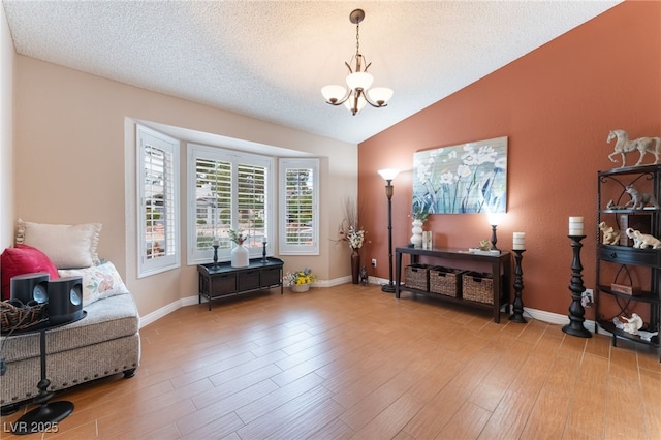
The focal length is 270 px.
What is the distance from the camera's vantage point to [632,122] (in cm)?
274

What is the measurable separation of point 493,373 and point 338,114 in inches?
140

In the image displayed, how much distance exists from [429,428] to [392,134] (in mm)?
4120

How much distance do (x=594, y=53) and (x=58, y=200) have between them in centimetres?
559

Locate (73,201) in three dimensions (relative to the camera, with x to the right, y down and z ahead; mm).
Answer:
(-2469, -174, 2637)

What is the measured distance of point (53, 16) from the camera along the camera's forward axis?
2.10 metres

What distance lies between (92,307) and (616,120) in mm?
5163

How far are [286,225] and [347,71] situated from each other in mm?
2625

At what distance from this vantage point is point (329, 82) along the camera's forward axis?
129 inches

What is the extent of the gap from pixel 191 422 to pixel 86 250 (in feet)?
6.17

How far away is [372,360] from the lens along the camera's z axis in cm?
238

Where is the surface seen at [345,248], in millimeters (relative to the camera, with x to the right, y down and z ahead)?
(281, 533, 5148)

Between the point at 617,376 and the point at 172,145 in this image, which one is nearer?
the point at 617,376

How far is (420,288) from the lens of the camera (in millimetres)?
3912

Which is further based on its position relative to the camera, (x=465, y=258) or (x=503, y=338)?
(x=465, y=258)

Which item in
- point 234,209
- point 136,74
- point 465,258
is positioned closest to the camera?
point 136,74

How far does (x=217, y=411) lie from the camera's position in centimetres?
177

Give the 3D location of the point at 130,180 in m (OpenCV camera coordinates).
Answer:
(-2.18, -0.43, 2.99)

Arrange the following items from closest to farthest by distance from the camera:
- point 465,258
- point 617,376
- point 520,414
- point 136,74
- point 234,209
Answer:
point 520,414
point 617,376
point 136,74
point 465,258
point 234,209

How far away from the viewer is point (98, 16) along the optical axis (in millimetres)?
2146

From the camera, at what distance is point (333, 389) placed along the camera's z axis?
1988 mm

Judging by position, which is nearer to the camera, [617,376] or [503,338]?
[617,376]

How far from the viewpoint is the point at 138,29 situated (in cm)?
230
